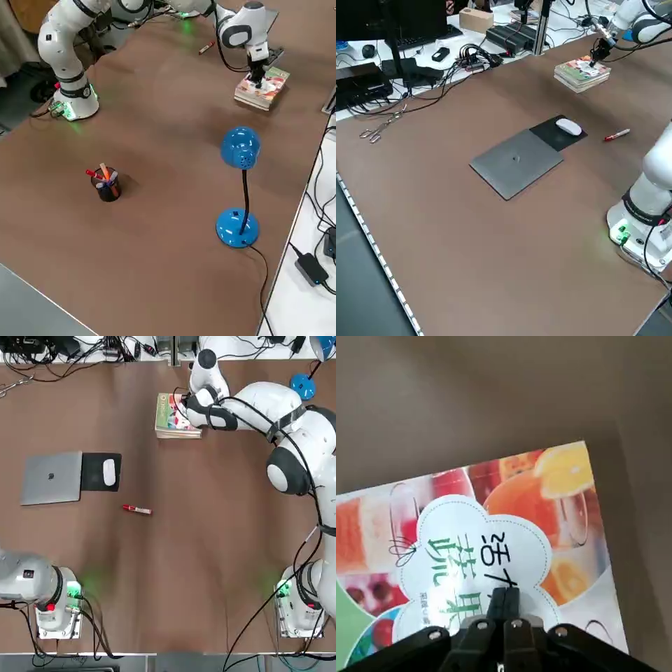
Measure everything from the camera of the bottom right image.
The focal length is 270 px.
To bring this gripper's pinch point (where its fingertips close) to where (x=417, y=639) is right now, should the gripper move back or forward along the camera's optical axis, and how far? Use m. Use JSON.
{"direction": "back", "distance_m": 0.054}

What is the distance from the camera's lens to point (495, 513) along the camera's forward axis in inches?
6.32

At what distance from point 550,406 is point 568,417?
1.8 cm

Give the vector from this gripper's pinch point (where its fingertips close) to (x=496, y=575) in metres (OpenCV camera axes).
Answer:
(-0.007, -0.014, 0.002)

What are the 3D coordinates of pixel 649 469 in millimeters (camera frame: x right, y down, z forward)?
(109, -26, 195)

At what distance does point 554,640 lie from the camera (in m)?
0.099

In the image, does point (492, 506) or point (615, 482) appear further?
point (615, 482)

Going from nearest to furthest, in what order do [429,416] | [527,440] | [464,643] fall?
[464,643] < [527,440] < [429,416]

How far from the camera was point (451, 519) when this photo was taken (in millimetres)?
166

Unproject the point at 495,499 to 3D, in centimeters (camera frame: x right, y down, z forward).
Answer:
(-0.5, -0.3, 16.1)

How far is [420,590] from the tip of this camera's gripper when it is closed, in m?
0.054

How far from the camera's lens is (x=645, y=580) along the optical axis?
0.188 metres

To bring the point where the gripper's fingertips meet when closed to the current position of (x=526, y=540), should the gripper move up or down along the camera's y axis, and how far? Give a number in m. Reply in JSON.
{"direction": "up", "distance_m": 0.035}

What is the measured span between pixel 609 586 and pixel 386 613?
0.135m

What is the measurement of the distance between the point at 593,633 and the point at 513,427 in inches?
6.34

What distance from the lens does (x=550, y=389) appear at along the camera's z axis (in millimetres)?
220

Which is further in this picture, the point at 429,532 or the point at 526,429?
the point at 526,429

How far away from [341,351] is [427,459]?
0.147m

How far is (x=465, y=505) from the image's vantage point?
165 millimetres

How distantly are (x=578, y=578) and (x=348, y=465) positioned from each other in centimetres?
22.8

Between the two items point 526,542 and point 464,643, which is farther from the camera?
point 526,542

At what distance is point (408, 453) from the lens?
244 mm

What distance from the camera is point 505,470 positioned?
0.161 m

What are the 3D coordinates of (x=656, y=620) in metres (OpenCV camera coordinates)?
(0.108, 0.083, 0.184)

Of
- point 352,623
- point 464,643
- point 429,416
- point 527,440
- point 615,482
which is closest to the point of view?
point 464,643

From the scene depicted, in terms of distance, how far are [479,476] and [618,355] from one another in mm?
155

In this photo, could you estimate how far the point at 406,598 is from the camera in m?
0.169
